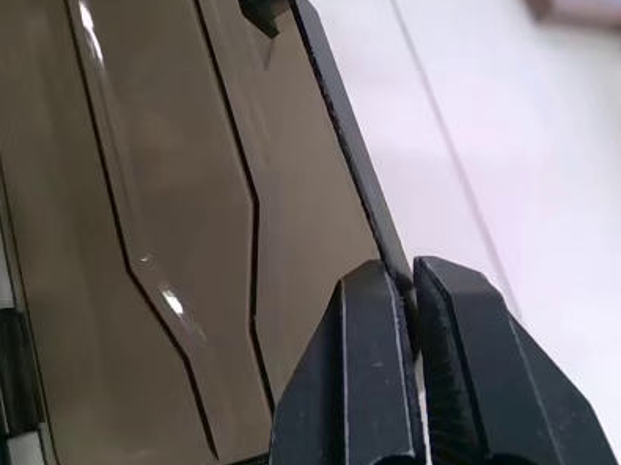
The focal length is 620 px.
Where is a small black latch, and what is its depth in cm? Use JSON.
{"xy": [11, 355], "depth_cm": 14.0}
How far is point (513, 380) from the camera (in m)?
0.066
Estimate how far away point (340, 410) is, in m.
0.065
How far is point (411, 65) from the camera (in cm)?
28.2
